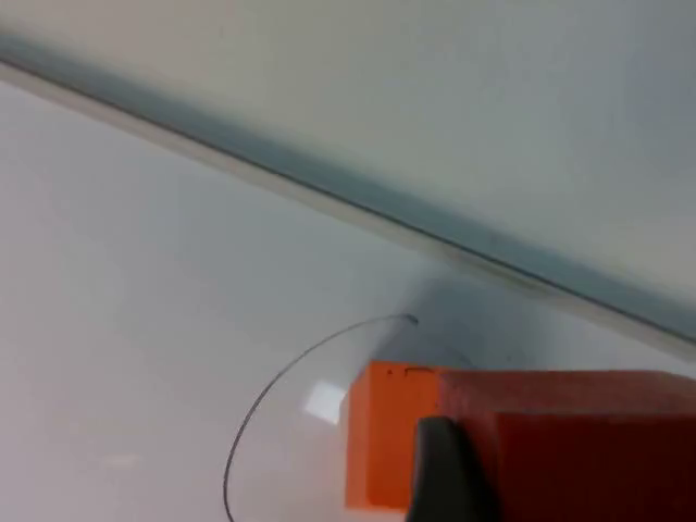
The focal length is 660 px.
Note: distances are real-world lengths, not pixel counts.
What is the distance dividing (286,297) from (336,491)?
0.089m

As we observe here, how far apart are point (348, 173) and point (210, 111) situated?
80 mm

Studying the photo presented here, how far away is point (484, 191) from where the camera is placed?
350 millimetres

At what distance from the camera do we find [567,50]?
39.5 cm

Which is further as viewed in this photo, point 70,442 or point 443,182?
point 443,182

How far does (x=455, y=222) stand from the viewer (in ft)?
1.118

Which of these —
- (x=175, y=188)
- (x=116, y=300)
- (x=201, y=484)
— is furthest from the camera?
(x=175, y=188)

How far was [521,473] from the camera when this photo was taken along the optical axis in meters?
0.100

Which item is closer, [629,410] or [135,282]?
[629,410]

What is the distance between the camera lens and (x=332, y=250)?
32.3cm

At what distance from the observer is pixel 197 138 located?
34.5 cm

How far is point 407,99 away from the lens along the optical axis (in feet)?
1.210

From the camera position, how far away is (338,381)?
298mm

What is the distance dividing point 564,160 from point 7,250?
0.283m

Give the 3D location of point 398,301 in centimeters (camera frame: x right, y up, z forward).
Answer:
(2.2, -1.4, 31.7)

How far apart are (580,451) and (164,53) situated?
1.080 feet

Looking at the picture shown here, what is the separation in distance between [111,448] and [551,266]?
22.1cm

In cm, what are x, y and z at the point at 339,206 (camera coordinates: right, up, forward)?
(-0.6, 3.4, 33.3)

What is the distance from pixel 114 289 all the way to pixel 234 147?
9.5 centimetres

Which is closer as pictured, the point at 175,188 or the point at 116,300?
the point at 116,300

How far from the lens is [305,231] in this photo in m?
0.326

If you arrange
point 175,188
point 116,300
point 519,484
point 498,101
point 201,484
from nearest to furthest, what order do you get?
point 519,484
point 201,484
point 116,300
point 175,188
point 498,101

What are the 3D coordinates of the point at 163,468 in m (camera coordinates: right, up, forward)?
(-0.078, -0.081, 0.277)
